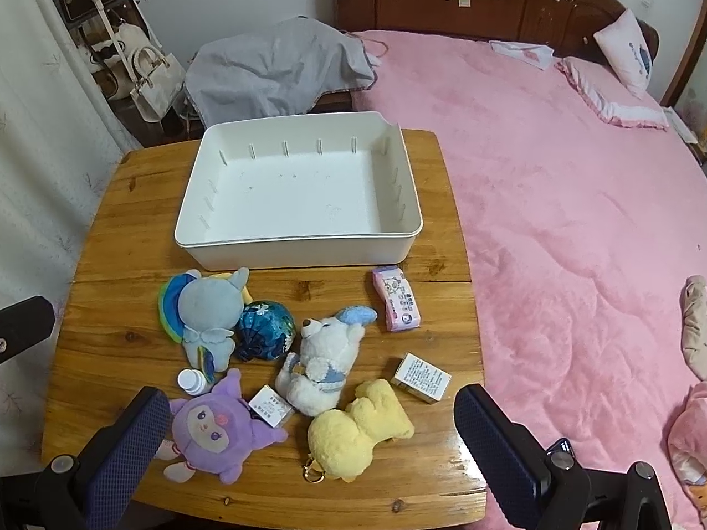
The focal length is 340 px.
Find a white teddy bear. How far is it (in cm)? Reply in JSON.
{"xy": [312, 377], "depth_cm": 34.0}
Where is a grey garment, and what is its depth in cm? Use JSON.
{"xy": [278, 70], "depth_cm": 82.3}
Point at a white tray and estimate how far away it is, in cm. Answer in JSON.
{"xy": [314, 189], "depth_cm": 52.7}
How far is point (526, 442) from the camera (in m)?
0.072
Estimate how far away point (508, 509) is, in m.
0.066
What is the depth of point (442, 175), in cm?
52.6
